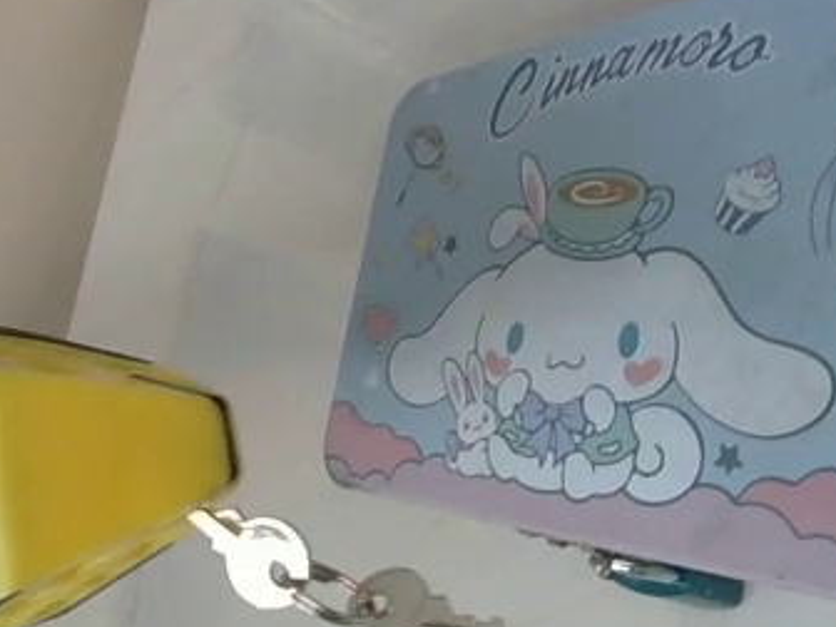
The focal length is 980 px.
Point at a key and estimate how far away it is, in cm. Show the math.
Pixel: (252, 546)
Opposite edges: (234, 511), (292, 602)
Size in the image = sqrt((292 - 234)^2 + (602 - 511)^2) = 108 px
True size: about 1.6 cm
Distance from the camera = focal length * true size / size in the image = 980 * 1.6 / 108 = 14.5 cm
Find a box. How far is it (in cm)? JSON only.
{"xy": [732, 289], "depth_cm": 20.0}
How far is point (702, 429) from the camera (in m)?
0.198
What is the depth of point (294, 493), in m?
0.439
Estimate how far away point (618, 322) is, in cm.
22.2
